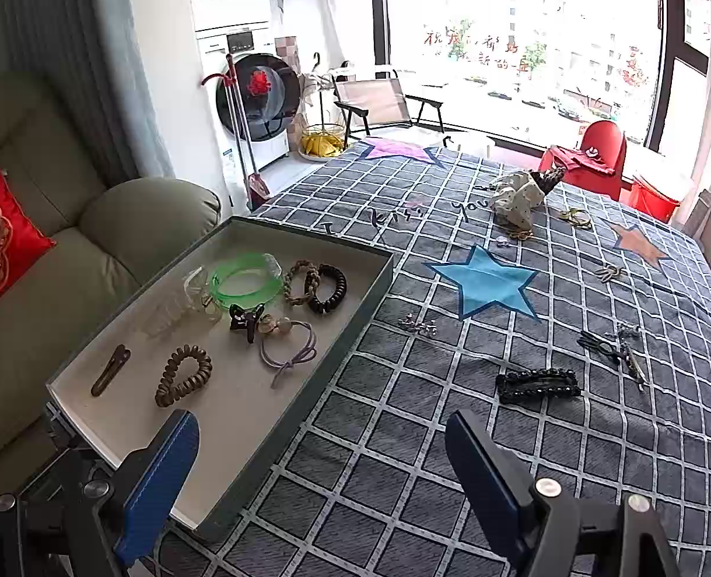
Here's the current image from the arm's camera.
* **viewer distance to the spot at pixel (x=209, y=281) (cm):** 36.7
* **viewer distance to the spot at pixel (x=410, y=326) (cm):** 32.0
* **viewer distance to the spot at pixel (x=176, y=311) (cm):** 32.8
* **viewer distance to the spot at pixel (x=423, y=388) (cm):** 27.3
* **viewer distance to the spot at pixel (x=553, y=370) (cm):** 27.1
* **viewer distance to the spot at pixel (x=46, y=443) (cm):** 44.9
